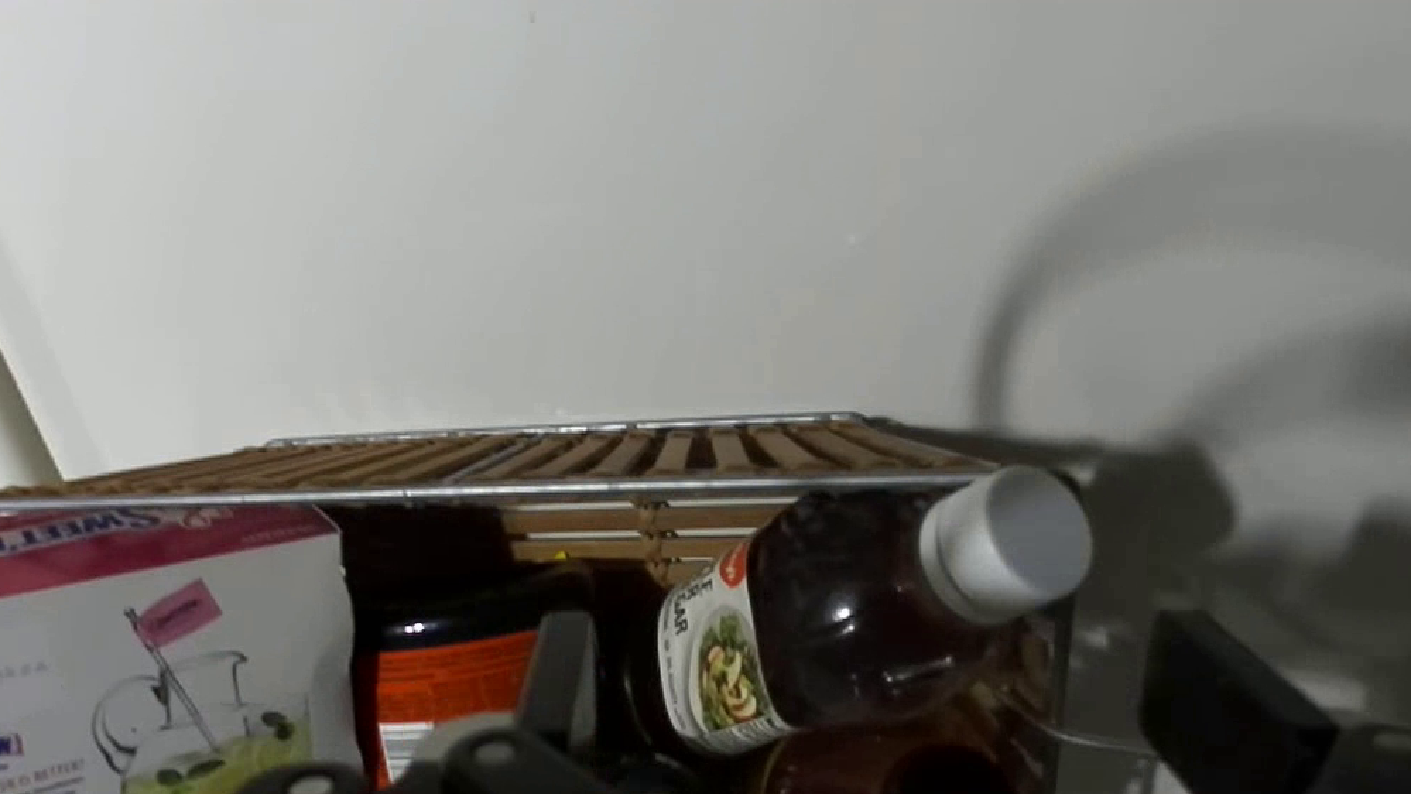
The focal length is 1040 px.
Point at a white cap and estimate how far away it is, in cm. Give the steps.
Pixel: (1003, 534)
Edge pixels: (926, 578), (1082, 511)
Span in pixels = √((1082 − 926)² + (578 − 511)²) = 170 px
True span ≈ 3.5 cm
Distance from the camera = focal length × true span ÷ span in pixels = 1040 × 3.5 ÷ 170 = 21.4 cm
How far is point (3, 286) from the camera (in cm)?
41.6
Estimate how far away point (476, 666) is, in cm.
32.2
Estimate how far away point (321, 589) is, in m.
0.311
